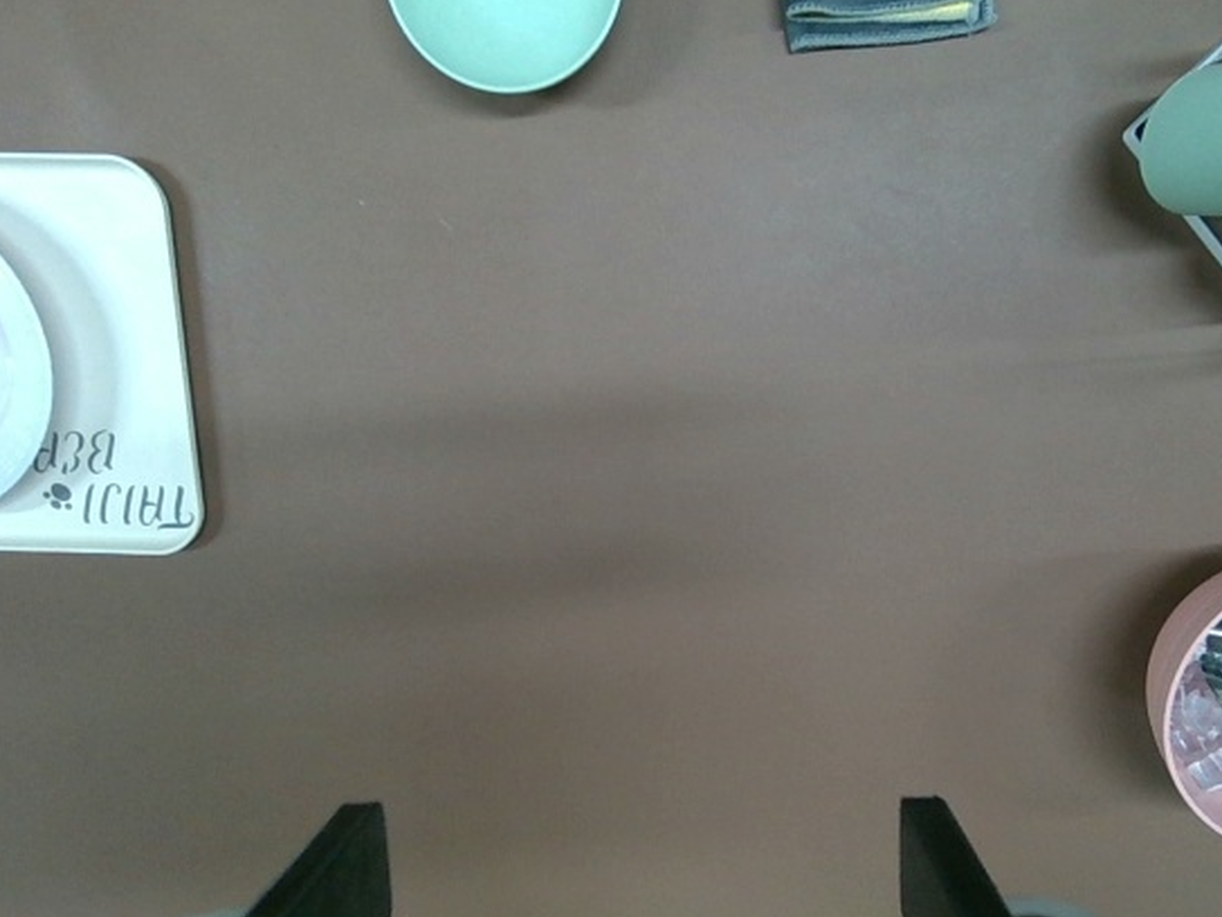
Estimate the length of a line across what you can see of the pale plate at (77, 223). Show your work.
Real size ≈ 26.9 cm
Edges: (92, 156), (92, 551)
Size in pixels = 551 − 156 = 395 px
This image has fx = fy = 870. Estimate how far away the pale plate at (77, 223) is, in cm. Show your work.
Distance from the camera = focal length × real size / size in pixels = 870 × 26.9 / 395 = 59.2 cm
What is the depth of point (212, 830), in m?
0.669
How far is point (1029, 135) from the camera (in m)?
0.533
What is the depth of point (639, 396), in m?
0.580
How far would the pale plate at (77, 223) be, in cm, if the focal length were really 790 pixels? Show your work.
Distance from the camera = focal length × real size / size in pixels = 790 × 26.9 / 395 = 53.8 cm
